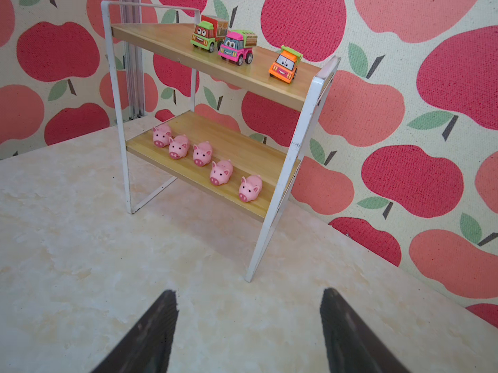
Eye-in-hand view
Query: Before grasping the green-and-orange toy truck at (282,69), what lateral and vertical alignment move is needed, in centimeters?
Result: right 4.4 cm; up 6.6 cm
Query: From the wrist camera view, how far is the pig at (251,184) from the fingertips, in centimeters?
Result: roughly 26.2 cm
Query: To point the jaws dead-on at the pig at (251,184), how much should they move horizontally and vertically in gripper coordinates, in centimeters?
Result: right 0.7 cm; down 8.9 cm
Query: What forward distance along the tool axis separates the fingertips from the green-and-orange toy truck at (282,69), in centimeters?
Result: roughly 23.2 cm
